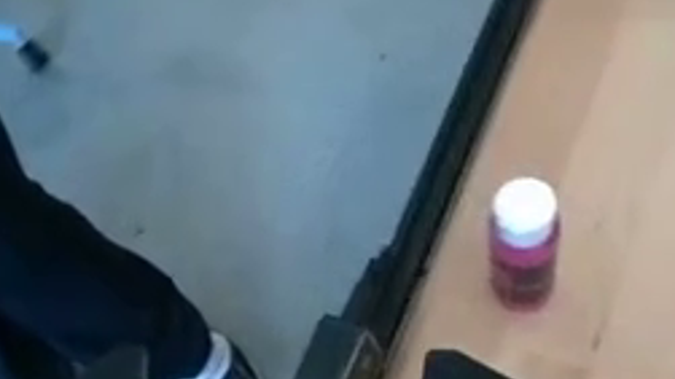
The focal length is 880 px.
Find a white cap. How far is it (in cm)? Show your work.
Position in the image: (523, 205)
Edge pixels: (524, 178), (524, 245)
Size in the image = 245 − 178 = 67 px
Actual size ≈ 3.1 cm
Depth = focal length × actual size ÷ size in the image = 880 × 3.1 ÷ 67 = 40.7 cm
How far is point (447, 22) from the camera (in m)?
1.572
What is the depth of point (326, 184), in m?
1.507
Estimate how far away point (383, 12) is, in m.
1.622
